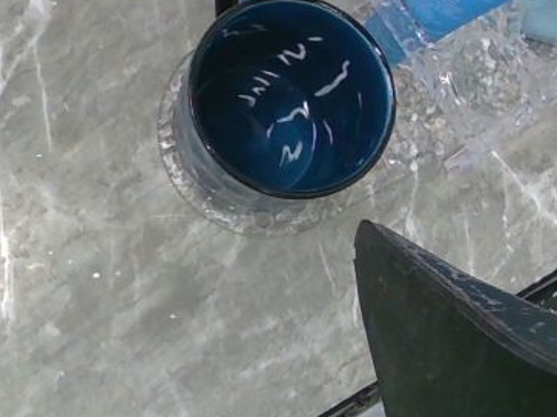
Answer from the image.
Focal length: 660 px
Comparing the point at x=57, y=154 with the point at x=451, y=175, the nearer to the camera is the point at x=57, y=154.
Comparing the point at x=375, y=262 with the point at x=329, y=60, the nearer to the camera is the point at x=375, y=262.
Comparing the point at x=152, y=192 with the point at x=415, y=299, the nearer to the camera is the point at x=415, y=299.
Straight-line distance, the point at x=152, y=192 to the point at x=375, y=262: two hundred twenty-four millimetres.
The camera is separated from the point at x=71, y=31 by three hundred forty millimetres.
The direct distance between the point at x=71, y=31 and the point at x=57, y=154 works out to sixty-eight millimetres.
